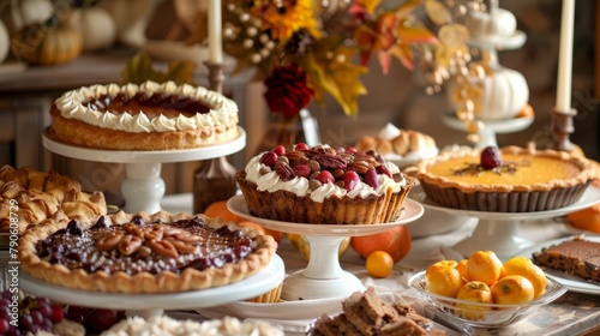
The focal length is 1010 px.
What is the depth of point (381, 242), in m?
2.266
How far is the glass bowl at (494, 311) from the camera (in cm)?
186.8
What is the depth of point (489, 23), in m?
3.027
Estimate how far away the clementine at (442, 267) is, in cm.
192.9
